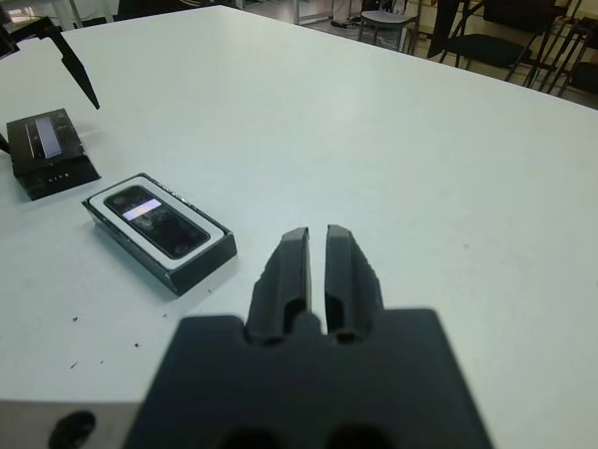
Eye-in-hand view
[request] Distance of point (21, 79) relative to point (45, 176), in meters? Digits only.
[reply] 0.330
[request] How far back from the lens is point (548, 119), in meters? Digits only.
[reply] 0.391
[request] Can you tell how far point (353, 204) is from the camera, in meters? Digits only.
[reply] 0.256
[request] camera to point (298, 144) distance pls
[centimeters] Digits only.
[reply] 32.5
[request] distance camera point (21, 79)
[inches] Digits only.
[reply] 17.6
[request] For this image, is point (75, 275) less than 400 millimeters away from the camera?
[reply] yes
